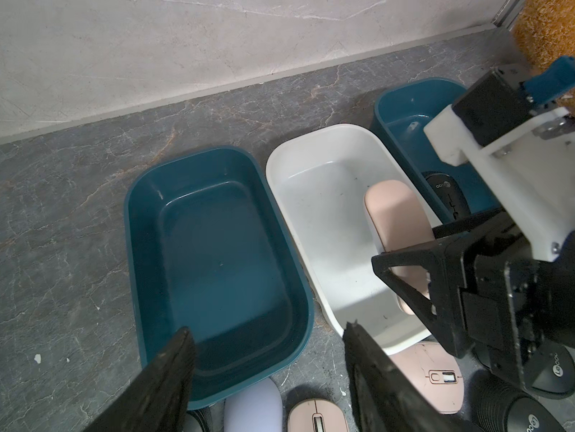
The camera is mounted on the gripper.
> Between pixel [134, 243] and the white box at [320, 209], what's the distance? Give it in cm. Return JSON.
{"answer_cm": 23.6}
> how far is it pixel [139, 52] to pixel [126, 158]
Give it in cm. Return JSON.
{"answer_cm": 16.2}
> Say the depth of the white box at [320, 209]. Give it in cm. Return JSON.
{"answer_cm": 34.8}
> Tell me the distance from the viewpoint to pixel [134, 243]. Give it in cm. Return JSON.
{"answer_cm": 25.2}
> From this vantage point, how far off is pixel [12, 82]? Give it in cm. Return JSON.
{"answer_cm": 32.5}
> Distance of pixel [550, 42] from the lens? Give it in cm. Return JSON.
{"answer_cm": 40.6}
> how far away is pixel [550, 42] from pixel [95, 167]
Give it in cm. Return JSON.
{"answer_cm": 74.2}
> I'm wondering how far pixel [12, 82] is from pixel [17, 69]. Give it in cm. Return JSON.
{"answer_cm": 2.5}
